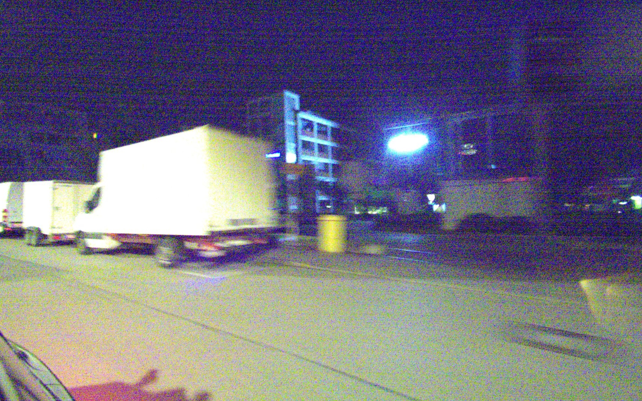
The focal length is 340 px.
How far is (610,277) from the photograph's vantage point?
718cm

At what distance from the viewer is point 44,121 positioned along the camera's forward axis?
6312 cm

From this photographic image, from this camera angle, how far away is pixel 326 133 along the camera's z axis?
6544cm

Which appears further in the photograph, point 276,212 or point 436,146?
point 436,146

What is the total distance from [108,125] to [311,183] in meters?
18.0

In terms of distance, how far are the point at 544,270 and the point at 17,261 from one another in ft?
45.2

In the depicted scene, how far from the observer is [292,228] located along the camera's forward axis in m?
10.6

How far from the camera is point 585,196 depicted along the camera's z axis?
764 inches

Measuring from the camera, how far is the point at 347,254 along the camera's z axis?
386 inches

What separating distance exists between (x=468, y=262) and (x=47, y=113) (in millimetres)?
90084

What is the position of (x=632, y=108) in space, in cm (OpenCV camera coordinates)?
(1682, -485, 1904)

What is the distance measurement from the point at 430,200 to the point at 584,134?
49.3 feet

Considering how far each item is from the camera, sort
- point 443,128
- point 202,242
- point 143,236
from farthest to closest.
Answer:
point 443,128 → point 143,236 → point 202,242

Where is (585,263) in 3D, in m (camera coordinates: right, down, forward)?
(6.82, 1.59, 9.07)

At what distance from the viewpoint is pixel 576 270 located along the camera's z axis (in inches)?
321

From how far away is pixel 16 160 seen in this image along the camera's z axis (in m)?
56.7

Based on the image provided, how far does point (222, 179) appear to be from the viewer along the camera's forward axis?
24.5 ft

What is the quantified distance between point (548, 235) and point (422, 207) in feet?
46.5

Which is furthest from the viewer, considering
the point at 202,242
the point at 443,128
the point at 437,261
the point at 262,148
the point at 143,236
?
the point at 443,128

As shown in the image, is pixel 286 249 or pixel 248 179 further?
pixel 286 249

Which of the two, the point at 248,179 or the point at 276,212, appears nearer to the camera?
the point at 248,179

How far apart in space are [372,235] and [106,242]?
44.8ft

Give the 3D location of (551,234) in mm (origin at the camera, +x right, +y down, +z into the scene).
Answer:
(10061, 1445, 15292)
